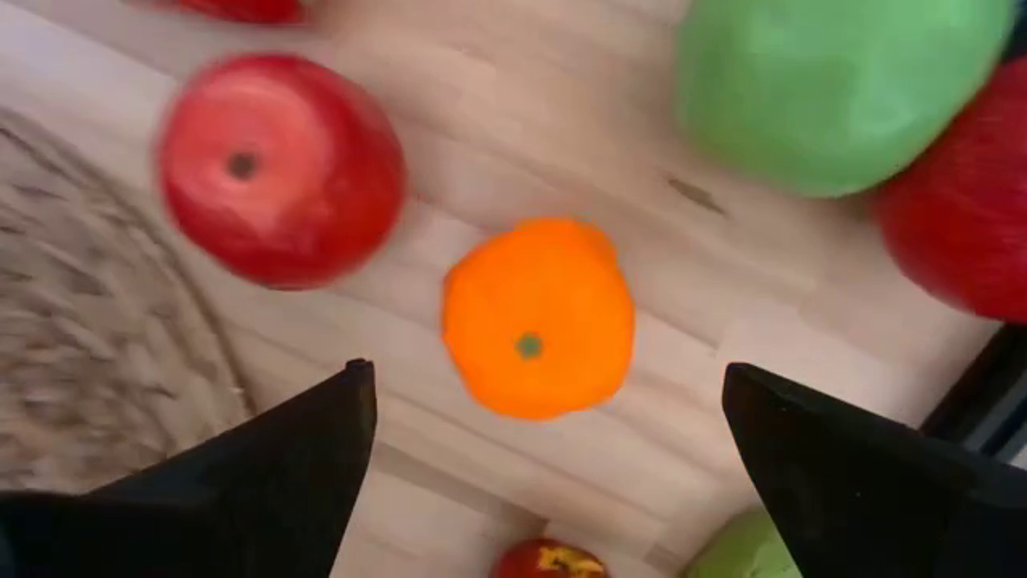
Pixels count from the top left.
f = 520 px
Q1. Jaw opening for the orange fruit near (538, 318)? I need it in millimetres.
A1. 63

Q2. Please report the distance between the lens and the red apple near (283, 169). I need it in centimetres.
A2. 15.1

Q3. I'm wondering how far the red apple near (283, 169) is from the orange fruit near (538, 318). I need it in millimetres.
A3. 88

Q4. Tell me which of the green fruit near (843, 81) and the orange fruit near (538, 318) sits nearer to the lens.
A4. green fruit

